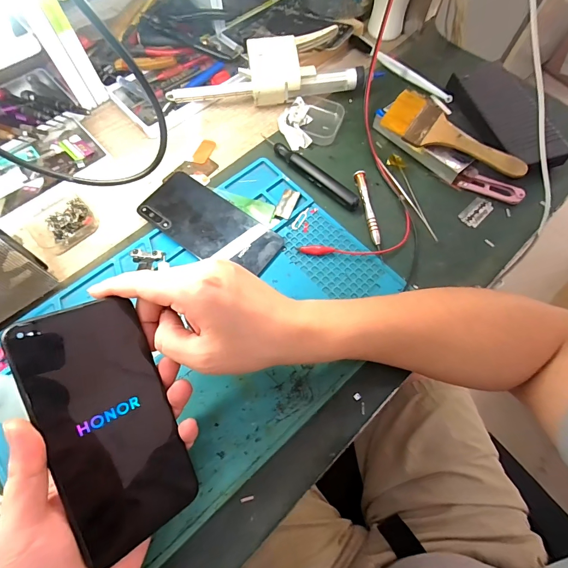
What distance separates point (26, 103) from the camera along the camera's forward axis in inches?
16.53

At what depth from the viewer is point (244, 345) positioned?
225mm

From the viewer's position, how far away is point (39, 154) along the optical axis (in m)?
0.412

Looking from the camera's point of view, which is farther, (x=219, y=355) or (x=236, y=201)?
(x=236, y=201)

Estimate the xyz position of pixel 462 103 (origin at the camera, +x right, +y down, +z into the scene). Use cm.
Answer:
(23.2, -23.4, 43.5)

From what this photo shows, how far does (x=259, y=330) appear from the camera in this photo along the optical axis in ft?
0.747

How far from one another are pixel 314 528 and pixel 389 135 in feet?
1.762

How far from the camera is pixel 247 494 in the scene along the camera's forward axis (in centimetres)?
27.2

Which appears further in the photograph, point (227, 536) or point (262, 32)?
point (262, 32)

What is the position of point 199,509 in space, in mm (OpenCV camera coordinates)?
(-67, 179, 266)

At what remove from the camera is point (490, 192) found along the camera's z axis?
385mm

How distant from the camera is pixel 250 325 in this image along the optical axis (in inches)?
8.81

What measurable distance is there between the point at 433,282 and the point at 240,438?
9.50 inches

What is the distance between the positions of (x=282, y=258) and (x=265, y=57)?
0.832 feet

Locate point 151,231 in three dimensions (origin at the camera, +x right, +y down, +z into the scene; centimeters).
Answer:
(-14.4, -5.7, 36.3)

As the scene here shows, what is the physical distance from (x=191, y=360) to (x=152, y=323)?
0.049 m

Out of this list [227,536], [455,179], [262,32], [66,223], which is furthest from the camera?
[262,32]

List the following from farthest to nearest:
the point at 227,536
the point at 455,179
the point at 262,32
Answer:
1. the point at 262,32
2. the point at 455,179
3. the point at 227,536

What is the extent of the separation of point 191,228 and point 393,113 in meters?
0.269

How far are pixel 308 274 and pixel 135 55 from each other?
0.392 m

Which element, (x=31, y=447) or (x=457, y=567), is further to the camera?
(x=457, y=567)

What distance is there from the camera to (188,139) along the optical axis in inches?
16.68

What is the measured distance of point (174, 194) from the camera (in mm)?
376
